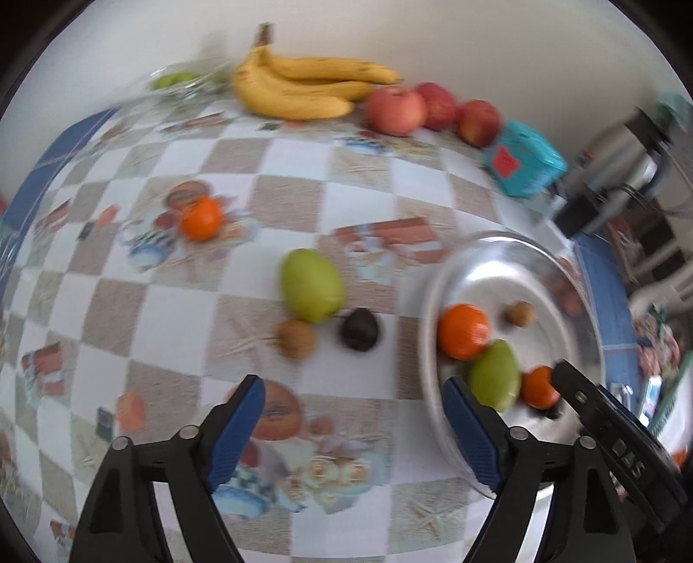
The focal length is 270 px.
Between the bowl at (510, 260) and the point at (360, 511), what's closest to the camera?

the point at (360, 511)

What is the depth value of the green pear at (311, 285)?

about 15.5 cm

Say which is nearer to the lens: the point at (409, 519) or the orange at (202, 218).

the point at (409, 519)

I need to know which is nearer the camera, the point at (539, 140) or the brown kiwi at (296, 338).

the brown kiwi at (296, 338)

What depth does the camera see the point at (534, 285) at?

about 23.0 cm

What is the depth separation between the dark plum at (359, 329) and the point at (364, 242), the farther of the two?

about 4.9 cm

